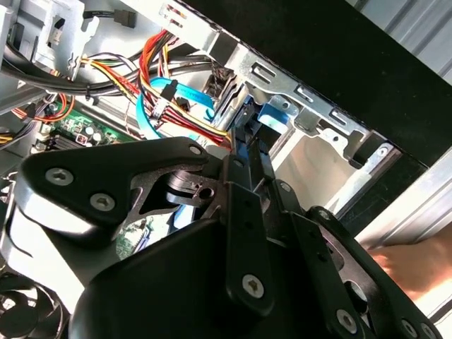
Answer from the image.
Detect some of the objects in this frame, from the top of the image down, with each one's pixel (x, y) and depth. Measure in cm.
black cable connector: [127, 18], 26.2 cm
silver metal bracket: [61, 49], 22.6 cm
blue flat cable: [202, 99], 19.6 cm
multicolored wire bundle: [64, 111], 28.4 cm
black cable connector: [30, 111], 25.4 cm
blue flat cable: [146, 128], 15.0 cm
green circuit board: [83, 129], 30.2 cm
green circuit board: [130, 236], 37.4 cm
black computer fan: [27, 310], 31.9 cm

